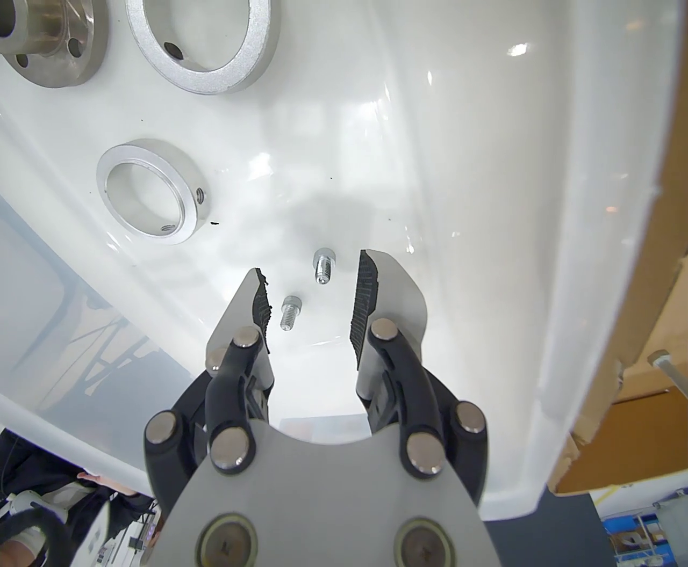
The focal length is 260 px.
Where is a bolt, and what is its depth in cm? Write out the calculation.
Location: (292, 304)
Edges: (283, 330), (295, 296)
Size in pixels = sqrt((295 - 283)**2 + (330 - 296)**2) = 36 px
Real size ~ 2.2 cm
Distance = focal length * real size / size in pixels = 260 * 2.2 / 36 = 15.9 cm
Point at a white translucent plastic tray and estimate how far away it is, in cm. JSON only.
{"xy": [488, 144], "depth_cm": 10.1}
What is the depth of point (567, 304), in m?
0.136
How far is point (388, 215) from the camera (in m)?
0.125
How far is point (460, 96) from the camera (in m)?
0.093
